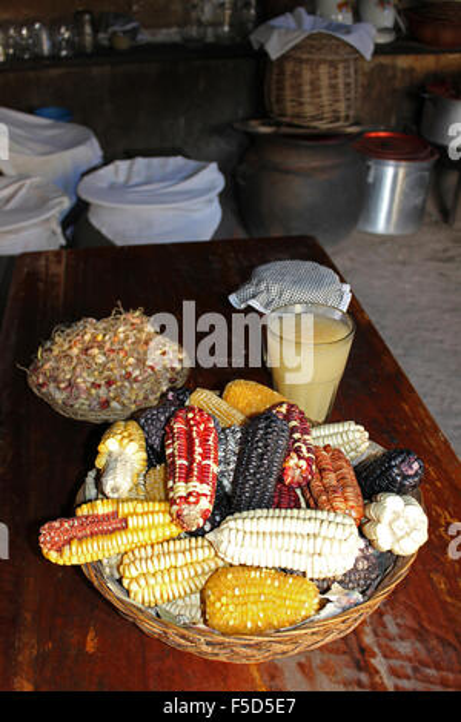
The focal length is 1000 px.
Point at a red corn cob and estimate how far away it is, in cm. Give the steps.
Position in the image: (106, 530)
Edge pixels: (40, 544), (169, 516)
Span in the image = √((169 - 40)² + (544 - 516)²) = 132 px
Real span ≈ 13.0 cm
Distance from the camera = focal length · real span / span in the image = 1000 · 13.0 / 132 = 98.5 cm
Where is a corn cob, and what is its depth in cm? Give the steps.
Position in the image: (289, 541)
Edge pixels: (208, 535), (358, 544)
Span in the image = √((358 - 208)² + (544 - 535)²) = 150 px
Real span ≈ 14.4 cm
Distance from the camera = focal length · real span / span in the image = 1000 · 14.4 / 150 = 96.0 cm
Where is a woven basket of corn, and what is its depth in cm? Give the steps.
Position in the image: (243, 524)
Edge pixels: (46, 524), (424, 527)
Span in the image = √((424 - 46)² + (527 - 524)²) = 378 px
Real span ≈ 37.2 cm
Distance from the camera = focal length · real span / span in the image = 1000 · 37.2 / 378 = 98.4 cm
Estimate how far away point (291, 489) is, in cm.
105.1
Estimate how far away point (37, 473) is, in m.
1.23
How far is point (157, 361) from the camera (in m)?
1.31
